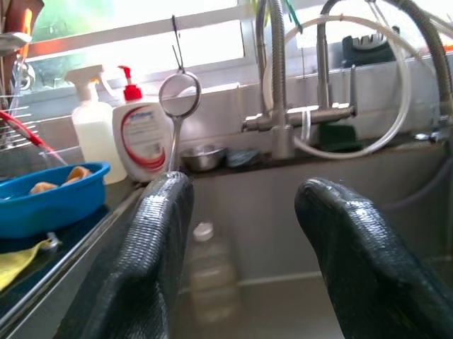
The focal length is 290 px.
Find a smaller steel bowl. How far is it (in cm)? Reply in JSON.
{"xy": [202, 158], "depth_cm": 47.1}
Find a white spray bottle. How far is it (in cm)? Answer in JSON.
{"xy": [92, 118], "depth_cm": 47.0}
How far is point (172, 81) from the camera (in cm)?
49.1
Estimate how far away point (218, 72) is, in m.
0.573
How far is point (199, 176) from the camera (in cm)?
47.8
